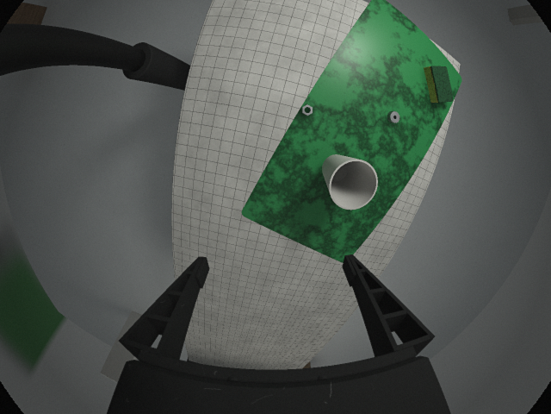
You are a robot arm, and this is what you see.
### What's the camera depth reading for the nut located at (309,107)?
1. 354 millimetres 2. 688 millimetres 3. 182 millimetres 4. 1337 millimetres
1

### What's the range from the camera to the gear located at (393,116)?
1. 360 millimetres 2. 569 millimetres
1

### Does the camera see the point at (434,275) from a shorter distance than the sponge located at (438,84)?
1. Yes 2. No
2

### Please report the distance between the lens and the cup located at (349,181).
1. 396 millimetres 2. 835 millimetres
1

